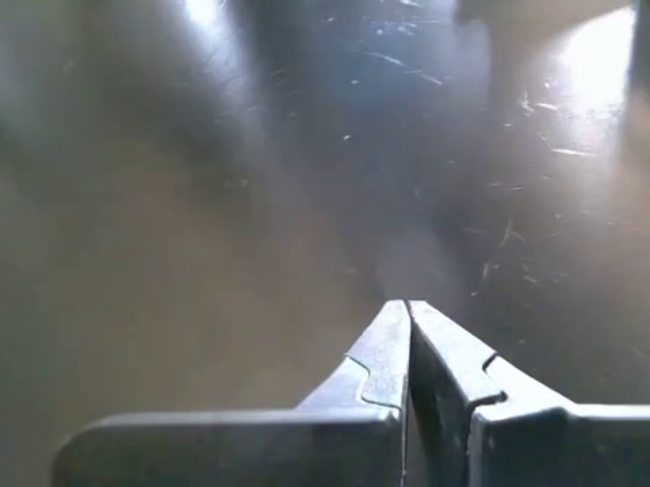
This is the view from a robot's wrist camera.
Q: Work out which of the spot at pixel (x=80, y=425) and the spot at pixel (x=0, y=184) is closer to the camera.
A: The spot at pixel (x=80, y=425)
Q: Which is more close to camera, the spot at pixel (x=260, y=256) or the spot at pixel (x=142, y=87)?
A: The spot at pixel (x=260, y=256)
Q: How much distance separates the camera from the spot at pixel (x=332, y=158)?
A: Roughly 21.7 centimetres
Q: Is the spot at pixel (x=48, y=372) at less than 9 centimetres from the camera? Write 1 for yes and 0 for no.
A: 0
Q: What's the distance to the spot at pixel (x=359, y=114) from the camera position?
A: Roughly 23.1 centimetres
Q: Can you estimate how far the spot at pixel (x=142, y=87) is from the spot at pixel (x=80, y=425)?
A: Roughly 19.2 centimetres
Q: How far is the spot at pixel (x=359, y=114) located from the spot at pixel (x=260, y=256)?
A: Roughly 9.4 centimetres
